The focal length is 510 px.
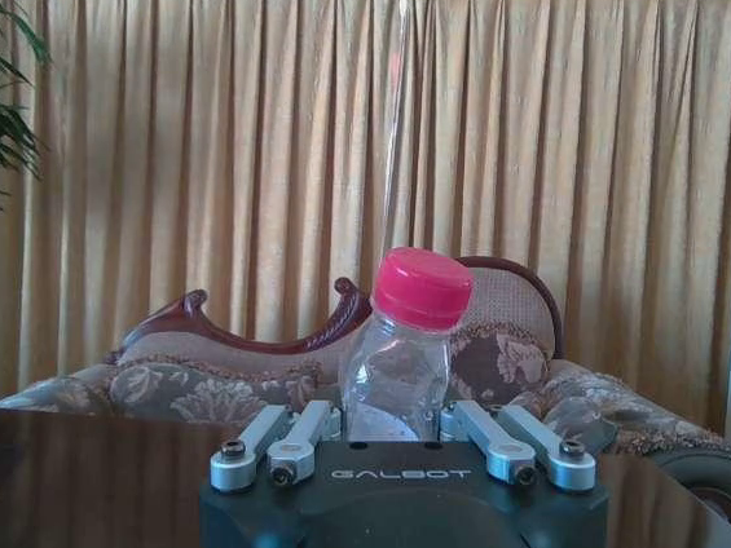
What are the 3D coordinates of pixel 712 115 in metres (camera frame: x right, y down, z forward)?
(1.614, -0.738, 2.365)

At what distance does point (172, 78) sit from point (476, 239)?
165.7 cm

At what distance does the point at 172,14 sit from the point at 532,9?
5.612ft

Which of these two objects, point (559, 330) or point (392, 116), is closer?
point (559, 330)

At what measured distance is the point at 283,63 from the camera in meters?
2.406

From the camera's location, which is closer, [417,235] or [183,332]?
[183,332]

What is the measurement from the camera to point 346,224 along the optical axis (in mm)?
2400

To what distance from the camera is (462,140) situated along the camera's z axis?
7.947 feet

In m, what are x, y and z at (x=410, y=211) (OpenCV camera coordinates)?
(0.215, -0.297, 2.414)

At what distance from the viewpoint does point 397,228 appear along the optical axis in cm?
240.8

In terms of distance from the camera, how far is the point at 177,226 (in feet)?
8.078

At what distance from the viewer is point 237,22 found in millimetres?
2411

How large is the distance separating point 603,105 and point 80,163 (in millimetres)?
2522

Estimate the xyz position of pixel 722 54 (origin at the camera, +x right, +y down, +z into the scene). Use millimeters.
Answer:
(1658, -1019, 2365)

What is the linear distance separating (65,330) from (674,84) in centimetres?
315.2

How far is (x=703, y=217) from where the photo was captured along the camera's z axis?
237.1 centimetres

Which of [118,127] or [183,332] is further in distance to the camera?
[118,127]

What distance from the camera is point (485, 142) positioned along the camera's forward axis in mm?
2418

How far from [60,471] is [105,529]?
0.148 metres

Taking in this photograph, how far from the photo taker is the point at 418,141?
94.82 inches

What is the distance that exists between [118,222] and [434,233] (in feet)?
5.061
